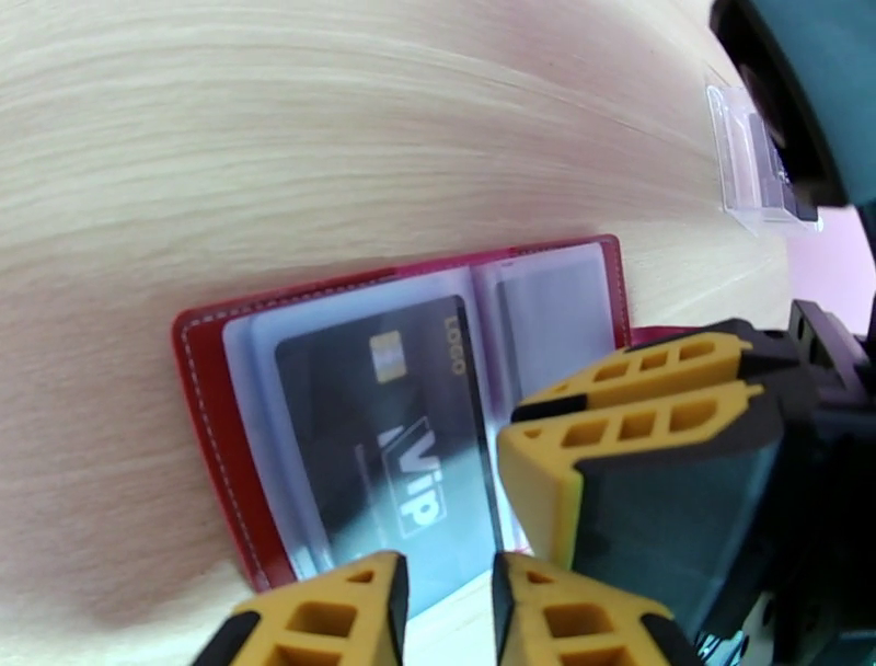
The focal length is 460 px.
| dark card position in the image | (372,438) |
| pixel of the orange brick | Not in frame. |
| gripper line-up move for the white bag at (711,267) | Not in frame. |
| the card holder at (208,416) depth (from camera) | 3.4 in. |
